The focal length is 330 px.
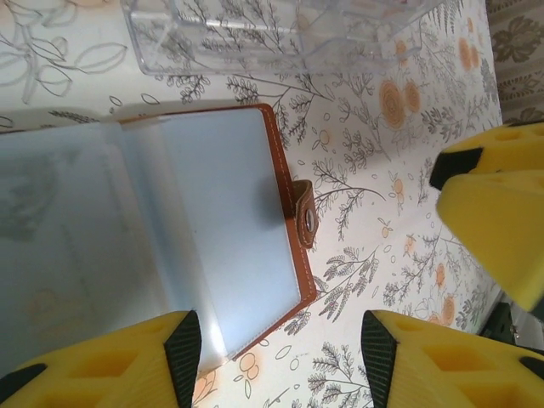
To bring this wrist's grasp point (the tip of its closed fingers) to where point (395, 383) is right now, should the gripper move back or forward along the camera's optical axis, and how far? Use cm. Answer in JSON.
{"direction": "back", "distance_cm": 2.4}

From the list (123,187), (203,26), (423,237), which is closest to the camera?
(123,187)

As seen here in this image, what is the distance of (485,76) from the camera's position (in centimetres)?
45.7

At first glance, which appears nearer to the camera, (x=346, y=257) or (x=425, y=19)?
(x=346, y=257)

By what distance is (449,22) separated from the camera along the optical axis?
0.368 m

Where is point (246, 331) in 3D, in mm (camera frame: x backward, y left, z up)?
(-138, 12, -53)

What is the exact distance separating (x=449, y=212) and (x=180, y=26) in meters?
0.129

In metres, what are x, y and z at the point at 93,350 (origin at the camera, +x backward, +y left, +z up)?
(-0.069, 0.038, -0.031)

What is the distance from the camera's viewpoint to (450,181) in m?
0.106

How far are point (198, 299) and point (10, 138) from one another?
0.253 feet

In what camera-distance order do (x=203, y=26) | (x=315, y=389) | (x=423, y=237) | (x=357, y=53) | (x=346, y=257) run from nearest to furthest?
(x=203, y=26) → (x=315, y=389) → (x=346, y=257) → (x=357, y=53) → (x=423, y=237)

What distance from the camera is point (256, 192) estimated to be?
0.146 metres

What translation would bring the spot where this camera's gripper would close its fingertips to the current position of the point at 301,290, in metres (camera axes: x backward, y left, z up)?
(-0.072, -0.011, -0.008)

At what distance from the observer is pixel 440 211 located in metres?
0.110

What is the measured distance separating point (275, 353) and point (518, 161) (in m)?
0.134

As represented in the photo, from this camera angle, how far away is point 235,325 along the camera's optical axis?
13.4 cm

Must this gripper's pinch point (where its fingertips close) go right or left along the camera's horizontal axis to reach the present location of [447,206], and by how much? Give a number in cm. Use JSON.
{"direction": "right", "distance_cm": 5.4}

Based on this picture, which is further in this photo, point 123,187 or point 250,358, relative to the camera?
point 250,358

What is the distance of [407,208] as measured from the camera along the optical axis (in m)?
0.270

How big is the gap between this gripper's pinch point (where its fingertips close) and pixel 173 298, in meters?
0.045

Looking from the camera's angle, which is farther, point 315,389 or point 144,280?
point 315,389

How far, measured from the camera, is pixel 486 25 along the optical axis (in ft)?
1.554

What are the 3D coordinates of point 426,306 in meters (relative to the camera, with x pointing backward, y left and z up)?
(-0.281, -0.129, -0.087)

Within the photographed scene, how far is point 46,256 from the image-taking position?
0.093m

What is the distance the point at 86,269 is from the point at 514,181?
0.422ft

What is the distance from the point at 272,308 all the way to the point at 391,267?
0.131 m

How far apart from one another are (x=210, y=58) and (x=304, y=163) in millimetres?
74
